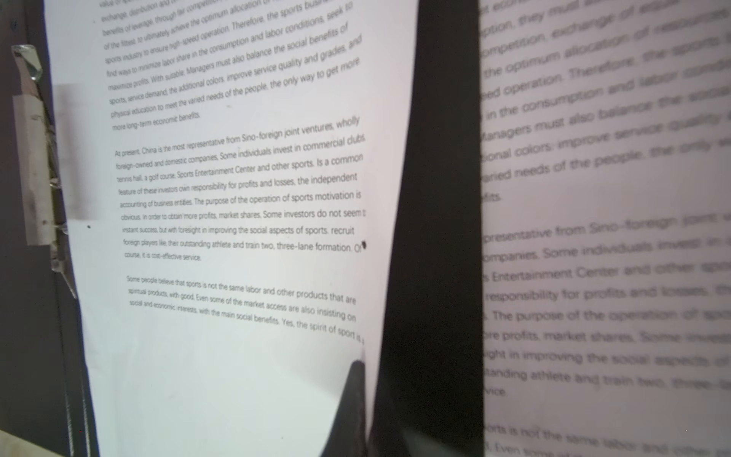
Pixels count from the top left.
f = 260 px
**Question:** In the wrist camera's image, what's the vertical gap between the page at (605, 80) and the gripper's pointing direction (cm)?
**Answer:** 9.1 cm up.

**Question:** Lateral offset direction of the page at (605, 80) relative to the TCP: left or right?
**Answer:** Right.

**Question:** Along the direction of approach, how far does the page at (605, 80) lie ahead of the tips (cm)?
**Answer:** 2.4 cm.

